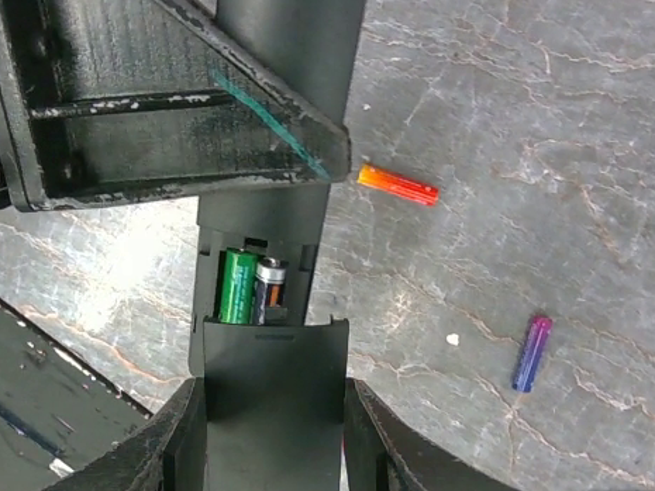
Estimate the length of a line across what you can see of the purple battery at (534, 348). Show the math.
Actual size: about 4.4 cm
Edges: (521, 392), (544, 316)
Size in pixels = sqrt((544 - 521)^2 + (392 - 316)^2) = 79 px
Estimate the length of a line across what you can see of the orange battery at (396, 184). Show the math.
Actual size: about 4.3 cm
Edges: (359, 172), (437, 198)
Size in pixels = sqrt((437 - 359)^2 + (198 - 172)^2) = 82 px
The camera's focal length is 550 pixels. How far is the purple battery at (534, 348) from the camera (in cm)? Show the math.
Distance = focal length * actual size / size in pixels = 550 * 4.4 / 79 = 30.6 cm
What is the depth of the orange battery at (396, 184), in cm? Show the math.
Distance = focal length * actual size / size in pixels = 550 * 4.3 / 82 = 28.8 cm
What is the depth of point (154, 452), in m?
0.094
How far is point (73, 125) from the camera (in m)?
0.143
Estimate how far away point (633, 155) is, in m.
0.282
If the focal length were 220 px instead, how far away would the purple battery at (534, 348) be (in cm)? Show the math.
Distance = focal length * actual size / size in pixels = 220 * 4.4 / 79 = 12.3 cm
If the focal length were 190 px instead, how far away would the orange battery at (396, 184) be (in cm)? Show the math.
Distance = focal length * actual size / size in pixels = 190 * 4.3 / 82 = 10.0 cm
